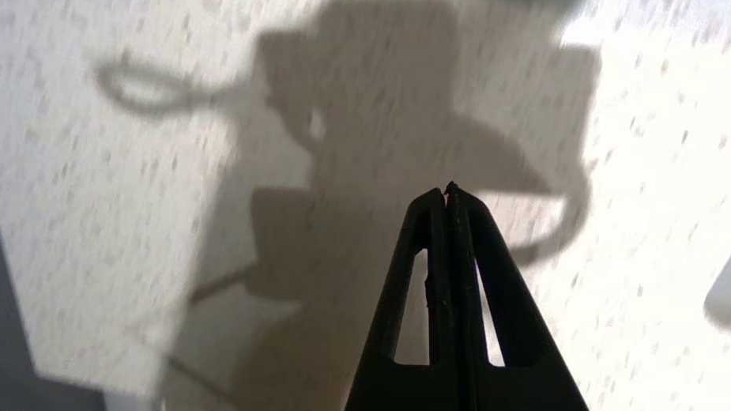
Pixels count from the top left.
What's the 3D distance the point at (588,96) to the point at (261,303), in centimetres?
Estimated: 17.2 centimetres.

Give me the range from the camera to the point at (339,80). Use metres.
It's about 0.197 metres away.

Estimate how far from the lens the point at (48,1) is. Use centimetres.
Roughly 20.1 centimetres from the viewpoint.

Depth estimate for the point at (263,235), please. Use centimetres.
Looks like 23.4 centimetres.

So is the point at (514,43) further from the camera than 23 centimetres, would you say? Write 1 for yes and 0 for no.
0

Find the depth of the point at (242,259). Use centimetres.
Roughly 24.2 centimetres.

